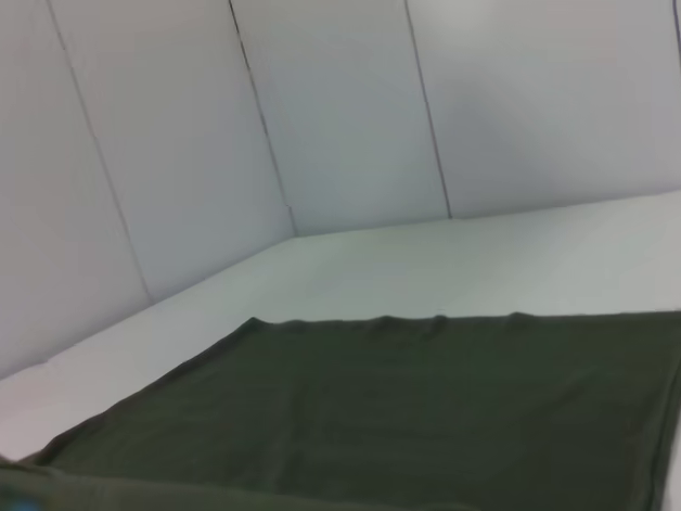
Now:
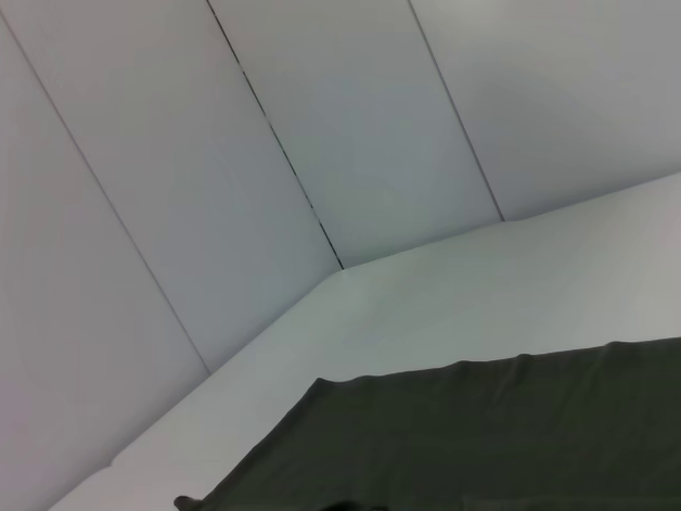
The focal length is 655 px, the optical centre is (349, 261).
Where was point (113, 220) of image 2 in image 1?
[89, 141]
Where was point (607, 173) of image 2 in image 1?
[548, 190]
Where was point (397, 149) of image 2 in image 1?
[368, 134]
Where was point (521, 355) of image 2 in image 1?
[437, 316]
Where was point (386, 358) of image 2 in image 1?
[321, 308]
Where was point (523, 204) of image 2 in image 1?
[470, 206]
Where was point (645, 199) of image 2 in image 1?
[575, 217]
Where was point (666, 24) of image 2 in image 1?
[622, 67]
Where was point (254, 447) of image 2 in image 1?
[186, 361]
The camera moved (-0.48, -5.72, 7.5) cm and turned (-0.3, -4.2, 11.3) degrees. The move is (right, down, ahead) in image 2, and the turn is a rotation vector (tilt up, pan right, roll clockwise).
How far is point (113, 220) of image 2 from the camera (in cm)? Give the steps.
In image 1: (89, 141)
Lens distortion: small
Corrected for the turn = (89, 141) rotated by (0.3, 4.2, -11.3) degrees = (125, 188)
Parallax in y = 188 − 220 = -32 px
Pixels from centre = 188 − 261 = -73 px
Depth = (focal length × move down − pixels from centre × move ahead) ÷ parallax = (655 × (-5.72) − (-73) × 7.5) ÷ (-32) = (-3746.6 − (-547.5)) ÷ (-32) = -3199.1 ÷ (-32) = 100.0 cm
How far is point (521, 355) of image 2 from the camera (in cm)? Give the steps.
In image 1: (437, 316)
Lens distortion: small
Corrected for the turn = (437, 316) rotated by (0.3, 4.2, -11.3) degrees = (495, 290)
Parallax in y = 290 − 355 = -65 px
Pixels from centre = 290 − 261 = 29 px
Depth = (focal length × move down − pixels from centre × move ahead) ÷ parallax = (655 × (-5.72) − 29 × 7.5) ÷ (-65) = (-3746.6 − 217.5) ÷ (-65) = -3964.1 ÷ (-65) = 61.0 cm
